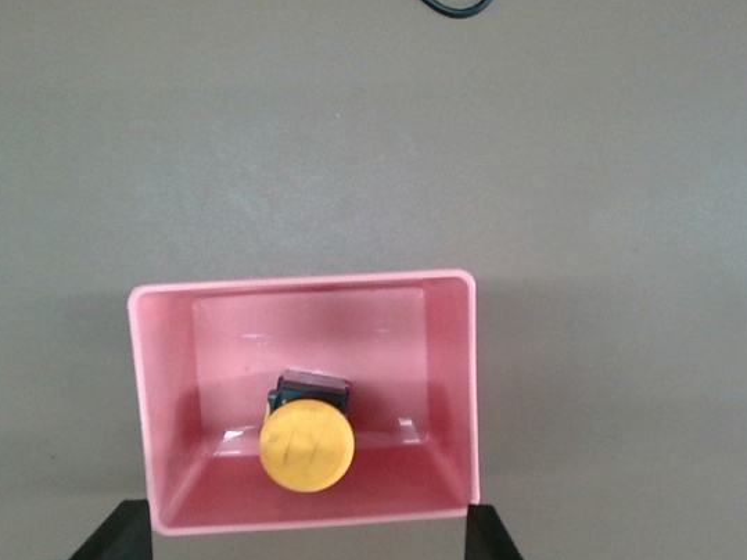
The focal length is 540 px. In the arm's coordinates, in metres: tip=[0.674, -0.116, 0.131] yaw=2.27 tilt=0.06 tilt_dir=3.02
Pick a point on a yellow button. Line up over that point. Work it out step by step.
Yellow button: pixel (306, 441)
Going straight down, the gripper lands at: (315, 460)
Gap right in the picture ≈ -0.004 m
Gap up in the picture ≈ 0.008 m
Picture right, in the arm's axes = (cos(yaw), sin(yaw)) = (cos(2.27), sin(2.27)) = (-0.644, 0.765)
Picture up, in the arm's axes = (-sin(yaw), cos(yaw)) = (-0.765, -0.644)
Move = gap right * picture right + gap up * picture up = -0.004 * (-0.644, 0.765) + 0.008 * (-0.765, -0.644) = (-0.004, -0.008) m
New position = tip + move = (0.674, -0.116) + (-0.004, -0.008) = (0.670, -0.124) m
Length of the move = sqrt((-0.004)^2 + (-0.008)^2) = 0.009 m
Lined up to begin with (within 0.02 m)? 0.009 < 0.02, so yes
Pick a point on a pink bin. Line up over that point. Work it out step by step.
Pink bin: pixel (214, 344)
Going straight down, the gripper lands at: (315, 460)
Gap right in the picture ≈ -0.055 m
Gap up in the picture ≈ 0.039 m
Picture right, in the arm's axes = (cos(yaw), sin(yaw)) = (cos(2.27), sin(2.27)) = (-0.644, 0.765)
Picture up, in the arm's axes = (-sin(yaw), cos(yaw)) = (-0.765, -0.644)
Move = gap right * picture right + gap up * picture up = -0.055 * (-0.644, 0.765) + 0.039 * (-0.765, -0.644) = (0.006, -0.067) m
New position = tip + move = (0.674, -0.116) + (0.006, -0.067) = (0.680, -0.183) m
Length of the move = sqrt(0.006^2 + (-0.067)^2) = 0.067 m
Lined up to begin with (within 0.02 m)? 0.067 >= 0.02, so no
